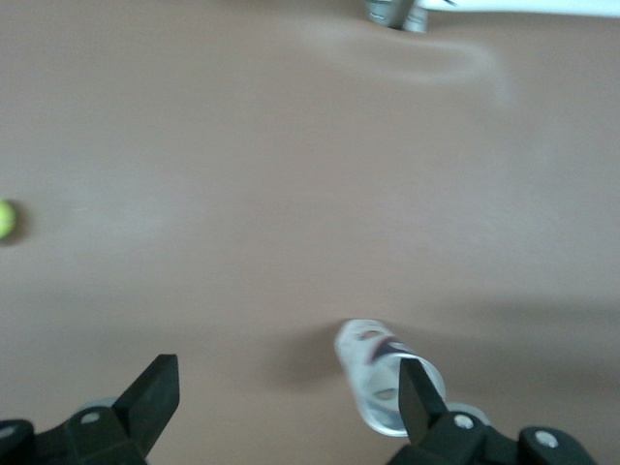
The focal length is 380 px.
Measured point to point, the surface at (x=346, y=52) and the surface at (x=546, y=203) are 38 cm apart.
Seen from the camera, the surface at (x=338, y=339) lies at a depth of 54 cm.
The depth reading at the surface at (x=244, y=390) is 54 cm.
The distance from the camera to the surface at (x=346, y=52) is 56 cm.
